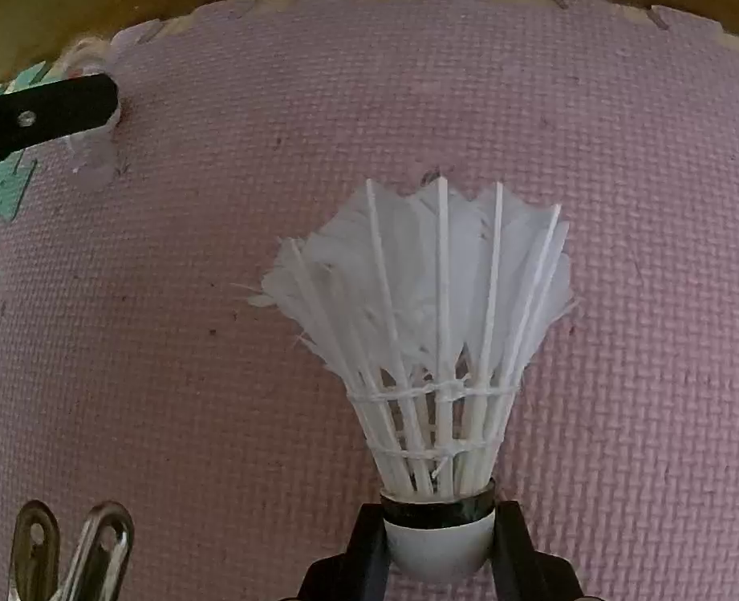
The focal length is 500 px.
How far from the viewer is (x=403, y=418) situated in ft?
0.302

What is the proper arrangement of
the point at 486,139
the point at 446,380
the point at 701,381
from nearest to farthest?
1. the point at 446,380
2. the point at 701,381
3. the point at 486,139

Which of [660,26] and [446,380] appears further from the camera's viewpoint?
[660,26]

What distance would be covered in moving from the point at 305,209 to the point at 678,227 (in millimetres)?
127

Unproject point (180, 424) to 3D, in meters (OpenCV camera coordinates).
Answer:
(-0.067, 0.040, 0.160)

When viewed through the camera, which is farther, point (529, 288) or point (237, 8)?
point (237, 8)

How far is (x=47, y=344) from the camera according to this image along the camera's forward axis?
0.192 metres

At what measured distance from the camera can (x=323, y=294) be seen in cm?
9.6

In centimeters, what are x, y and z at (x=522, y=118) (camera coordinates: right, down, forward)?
(5.2, -6.8, 16.5)

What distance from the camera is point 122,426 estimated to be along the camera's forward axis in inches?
6.56

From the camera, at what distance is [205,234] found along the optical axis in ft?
0.598

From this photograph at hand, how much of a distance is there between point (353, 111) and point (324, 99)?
1.6 cm

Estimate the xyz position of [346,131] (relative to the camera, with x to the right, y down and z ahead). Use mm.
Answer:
(-10, -65, 181)

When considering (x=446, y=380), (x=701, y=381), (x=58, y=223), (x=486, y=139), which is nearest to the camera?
(x=446, y=380)

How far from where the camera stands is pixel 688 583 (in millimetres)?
104

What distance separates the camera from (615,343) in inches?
5.25

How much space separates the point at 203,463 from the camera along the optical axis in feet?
0.501

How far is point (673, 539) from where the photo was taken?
0.362ft

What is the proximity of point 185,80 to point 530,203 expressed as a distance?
0.586 ft

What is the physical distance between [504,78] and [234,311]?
0.431 feet

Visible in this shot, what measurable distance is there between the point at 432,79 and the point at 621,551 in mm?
178
